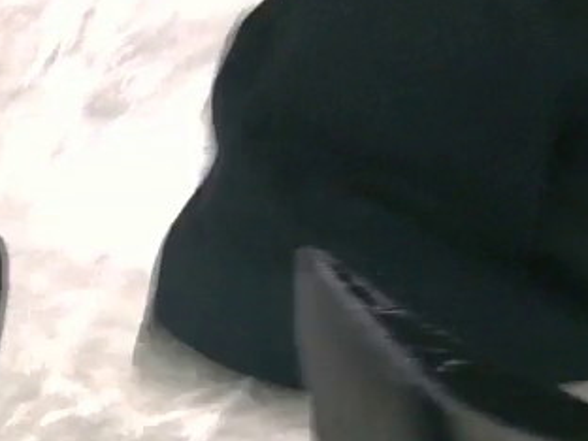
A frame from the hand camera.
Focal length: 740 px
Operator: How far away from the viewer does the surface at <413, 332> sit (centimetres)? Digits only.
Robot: 10.4
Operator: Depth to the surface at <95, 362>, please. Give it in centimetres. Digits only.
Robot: 30.2
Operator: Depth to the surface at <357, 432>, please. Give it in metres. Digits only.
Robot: 0.106
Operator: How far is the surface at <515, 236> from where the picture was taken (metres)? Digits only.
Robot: 0.258
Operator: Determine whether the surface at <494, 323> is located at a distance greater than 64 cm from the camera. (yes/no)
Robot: No
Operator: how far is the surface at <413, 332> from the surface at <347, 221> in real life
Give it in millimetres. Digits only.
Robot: 159
